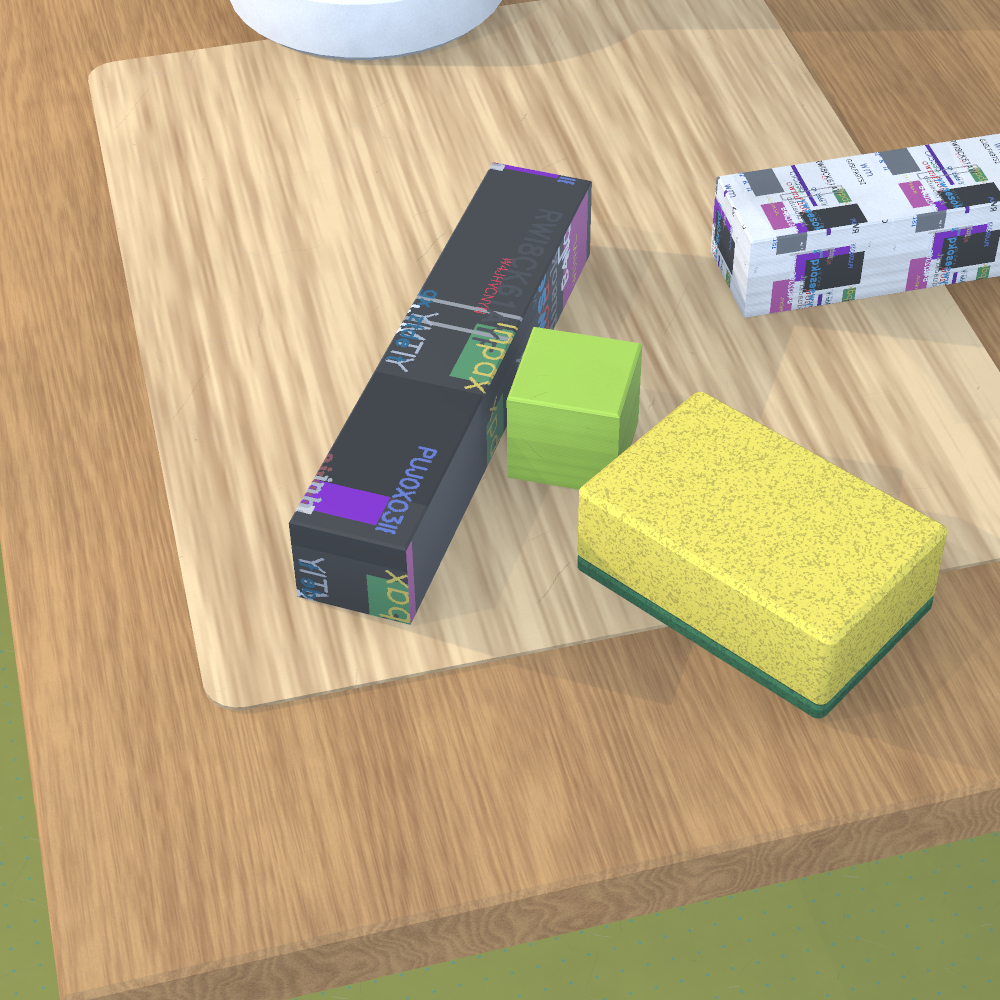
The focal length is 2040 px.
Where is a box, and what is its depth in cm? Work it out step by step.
Location: (440, 397)
Endpoints: (382, 359), (506, 419)
Apparent size = √((506 - 382)² + (419 - 359)²) = 138 px
Physical size ≈ 5.1 cm
Distance from the camera = focal length · physical size / apparent size = 2040 · 5.1 / 138 = 75.4 cm
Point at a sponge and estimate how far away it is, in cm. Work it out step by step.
Location: (759, 551)
Endpoints: (617, 457), (902, 636)
Apparent size = √((902 - 617)² + (636 - 457)²) = 337 px
Physical size ≈ 11.1 cm
Distance from the camera = focal length · physical size / apparent size = 2040 · 11.1 / 337 = 67.2 cm
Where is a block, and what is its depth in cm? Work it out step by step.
Location: (571, 407)
Endpoints: (560, 486), (584, 335)
Apparent size = √((584 - 560)² + (486 - 335)²) = 153 px
Physical size ≈ 5.4 cm
Distance from the camera = focal length · physical size / apparent size = 2040 · 5.4 / 153 = 72.0 cm
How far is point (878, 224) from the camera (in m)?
0.77
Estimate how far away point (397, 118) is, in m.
0.89
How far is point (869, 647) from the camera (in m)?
0.65
